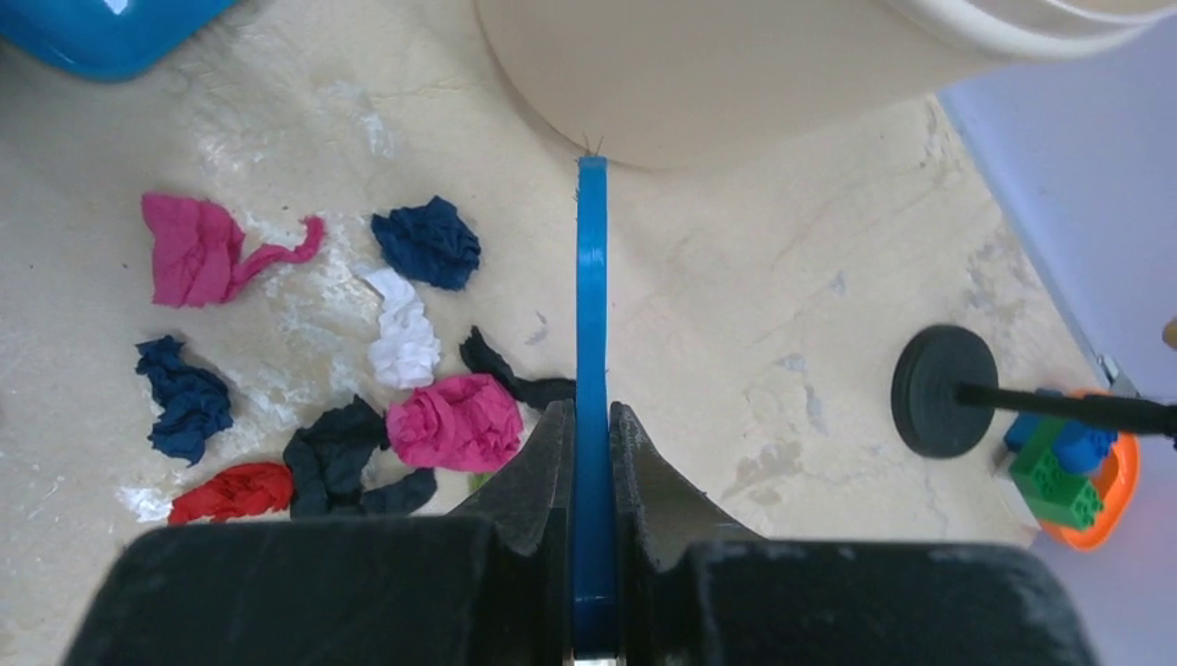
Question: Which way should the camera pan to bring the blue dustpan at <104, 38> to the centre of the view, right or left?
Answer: Left.

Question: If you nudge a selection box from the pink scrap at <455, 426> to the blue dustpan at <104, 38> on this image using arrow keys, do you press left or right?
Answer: Left.

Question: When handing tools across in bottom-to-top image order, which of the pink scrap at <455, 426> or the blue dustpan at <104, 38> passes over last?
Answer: The blue dustpan.

